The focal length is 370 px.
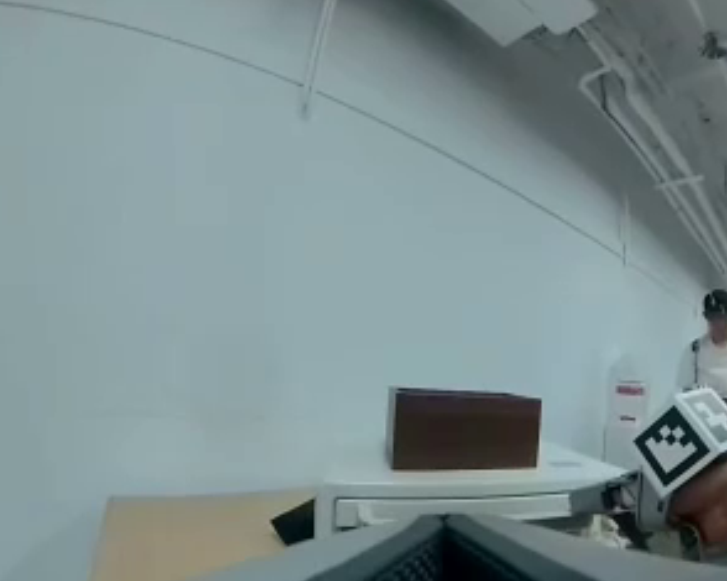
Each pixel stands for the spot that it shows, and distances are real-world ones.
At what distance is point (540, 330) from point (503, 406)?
157.2 centimetres

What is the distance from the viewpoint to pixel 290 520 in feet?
2.317

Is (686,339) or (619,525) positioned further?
(686,339)

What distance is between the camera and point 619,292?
232.7 cm

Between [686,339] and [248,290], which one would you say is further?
[686,339]

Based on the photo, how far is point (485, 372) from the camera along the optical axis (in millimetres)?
1592

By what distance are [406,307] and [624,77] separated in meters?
1.764

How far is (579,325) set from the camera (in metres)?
2.017

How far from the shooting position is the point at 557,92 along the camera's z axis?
224.8 cm

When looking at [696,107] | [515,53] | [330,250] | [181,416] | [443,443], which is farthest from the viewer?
[696,107]

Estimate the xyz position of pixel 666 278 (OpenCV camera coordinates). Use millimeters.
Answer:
(2867, -196, 2871)

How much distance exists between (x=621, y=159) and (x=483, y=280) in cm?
218.4

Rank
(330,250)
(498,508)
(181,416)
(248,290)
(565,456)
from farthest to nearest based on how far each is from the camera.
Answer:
(330,250) > (248,290) > (181,416) > (565,456) > (498,508)

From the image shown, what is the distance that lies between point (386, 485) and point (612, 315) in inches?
99.77

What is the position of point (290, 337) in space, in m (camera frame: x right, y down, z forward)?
(-0.237, 0.149, 1.206)

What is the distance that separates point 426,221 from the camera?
154.5cm

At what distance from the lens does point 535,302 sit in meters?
1.828

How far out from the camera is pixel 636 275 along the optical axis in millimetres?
2514

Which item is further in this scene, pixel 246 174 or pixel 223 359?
pixel 246 174

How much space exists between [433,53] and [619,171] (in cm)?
195.1

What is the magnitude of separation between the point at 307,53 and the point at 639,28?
7.716 feet

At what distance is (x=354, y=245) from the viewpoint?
136.6 cm

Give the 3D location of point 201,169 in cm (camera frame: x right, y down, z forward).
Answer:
(-51.0, -38.2, 114.9)
